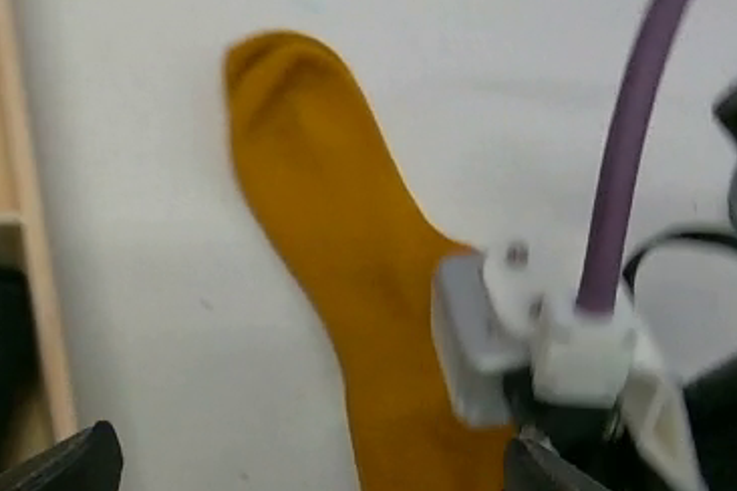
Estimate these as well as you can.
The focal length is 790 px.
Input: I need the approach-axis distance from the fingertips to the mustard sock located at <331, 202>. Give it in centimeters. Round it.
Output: 21 centimeters
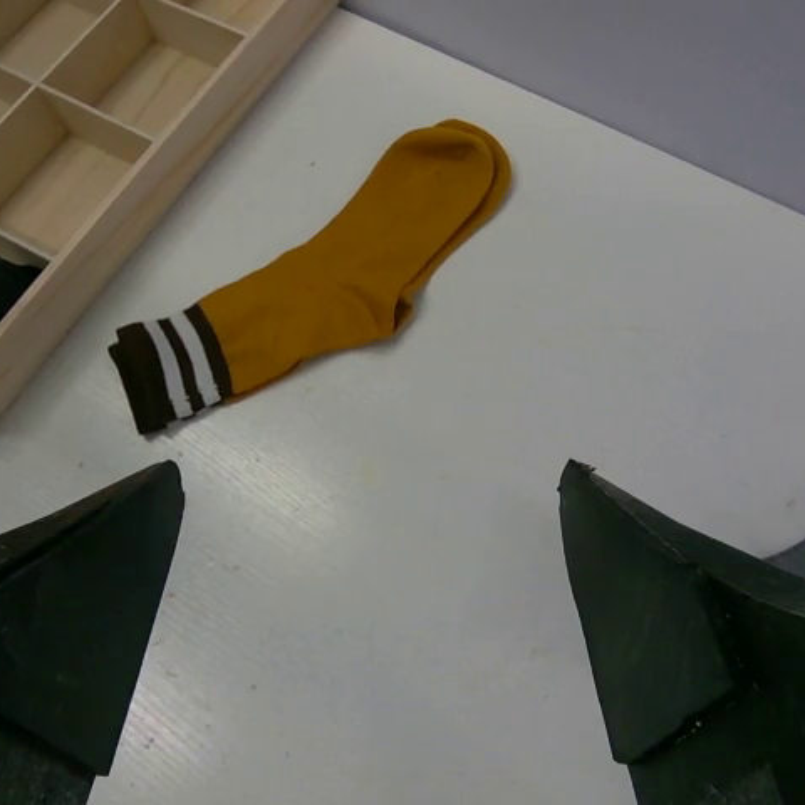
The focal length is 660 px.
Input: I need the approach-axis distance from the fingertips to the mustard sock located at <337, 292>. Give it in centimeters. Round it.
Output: 26 centimeters
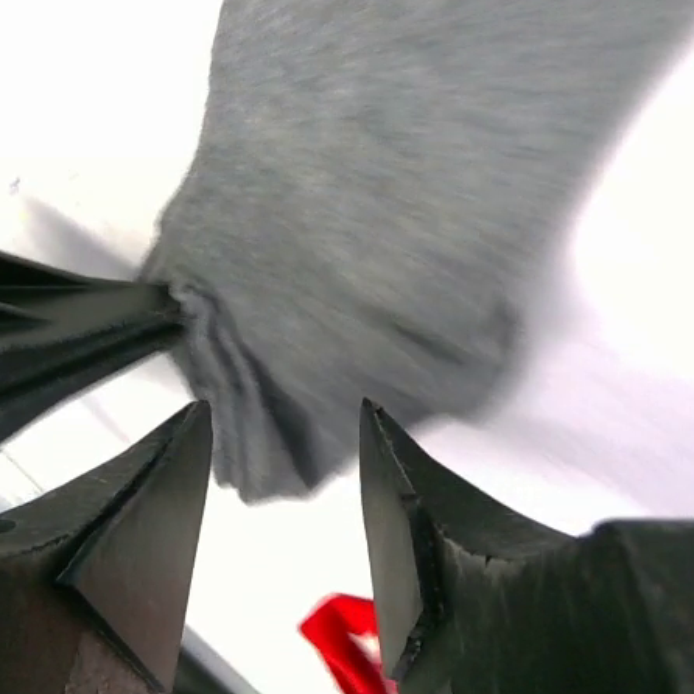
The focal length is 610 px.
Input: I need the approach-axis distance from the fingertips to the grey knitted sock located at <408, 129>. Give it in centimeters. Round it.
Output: 3 centimeters
